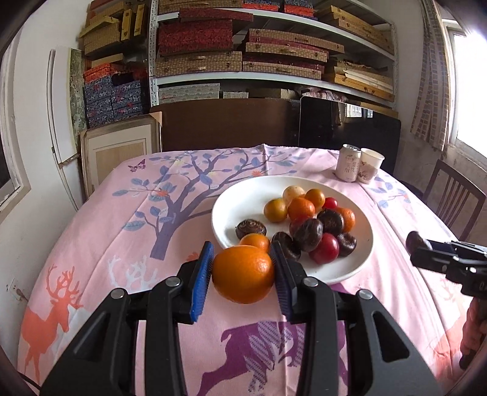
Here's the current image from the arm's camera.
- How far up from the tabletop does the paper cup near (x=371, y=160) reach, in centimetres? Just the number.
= 8.3
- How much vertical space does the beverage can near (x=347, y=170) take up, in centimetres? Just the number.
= 8.3
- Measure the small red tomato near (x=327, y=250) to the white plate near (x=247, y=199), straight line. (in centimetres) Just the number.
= 17.4
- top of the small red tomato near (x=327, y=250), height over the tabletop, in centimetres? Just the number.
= 4.6
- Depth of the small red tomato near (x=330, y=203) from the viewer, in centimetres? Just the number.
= 30.5
